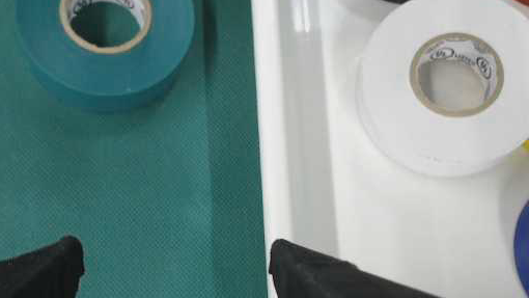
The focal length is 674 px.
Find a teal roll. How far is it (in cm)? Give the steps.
Location: (41, 26)
Edge pixels: (23, 42), (191, 42)
Apparent size = 191 − 23 = 168 px
Physical size ≈ 6.7 cm
Depth = focal length × physical size ÷ apparent size = 674 × 6.7 ÷ 168 = 26.9 cm
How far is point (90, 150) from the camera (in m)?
0.278
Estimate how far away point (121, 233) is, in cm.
27.2
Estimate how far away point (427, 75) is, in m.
0.288
